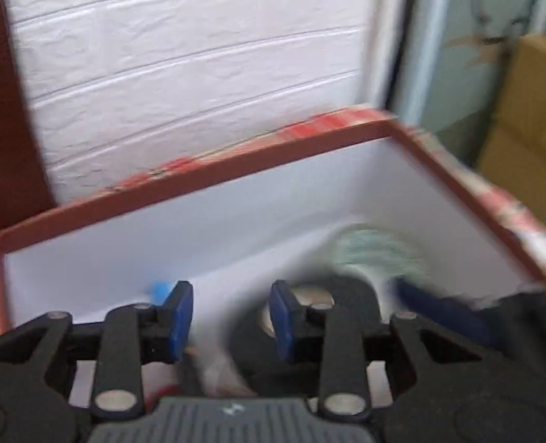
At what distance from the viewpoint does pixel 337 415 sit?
6.0 centimetres

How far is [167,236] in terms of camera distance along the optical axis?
9.43 inches

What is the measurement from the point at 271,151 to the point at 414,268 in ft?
0.466

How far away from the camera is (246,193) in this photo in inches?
10.00

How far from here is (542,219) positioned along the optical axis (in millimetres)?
1021

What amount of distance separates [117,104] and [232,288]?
217 millimetres

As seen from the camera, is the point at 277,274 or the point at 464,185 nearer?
the point at 464,185

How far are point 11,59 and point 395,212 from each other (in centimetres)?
33.5

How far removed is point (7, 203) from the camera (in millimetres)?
300

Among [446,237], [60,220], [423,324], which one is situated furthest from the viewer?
[446,237]

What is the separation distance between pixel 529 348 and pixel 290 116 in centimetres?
46.6

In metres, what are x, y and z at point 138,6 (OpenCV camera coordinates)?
(-0.120, -0.199, 0.302)

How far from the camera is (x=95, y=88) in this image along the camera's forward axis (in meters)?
0.326

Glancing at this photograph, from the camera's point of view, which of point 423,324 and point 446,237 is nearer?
point 423,324

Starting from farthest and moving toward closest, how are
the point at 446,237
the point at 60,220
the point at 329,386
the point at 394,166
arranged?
the point at 394,166
the point at 446,237
the point at 60,220
the point at 329,386

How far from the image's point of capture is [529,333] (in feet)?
0.412

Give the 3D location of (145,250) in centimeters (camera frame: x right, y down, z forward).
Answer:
(-8.1, 1.9, 23.7)

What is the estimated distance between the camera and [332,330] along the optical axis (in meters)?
0.093

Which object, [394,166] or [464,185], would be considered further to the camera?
[394,166]

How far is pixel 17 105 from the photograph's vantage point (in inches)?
10.22

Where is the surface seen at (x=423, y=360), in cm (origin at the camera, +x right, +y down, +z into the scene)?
(3.3, 3.0, 7.5)

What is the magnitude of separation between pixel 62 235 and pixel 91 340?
0.126 m

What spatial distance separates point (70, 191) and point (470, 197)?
14.73 inches
